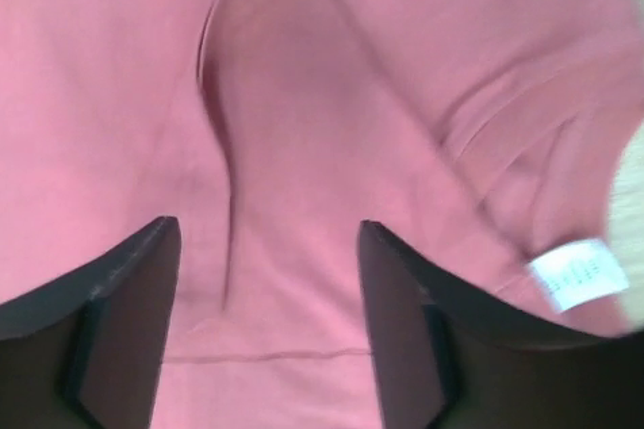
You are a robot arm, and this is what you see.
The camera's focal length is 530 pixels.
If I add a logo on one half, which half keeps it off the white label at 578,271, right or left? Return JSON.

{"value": "left"}

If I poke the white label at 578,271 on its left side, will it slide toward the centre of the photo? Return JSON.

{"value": "no"}

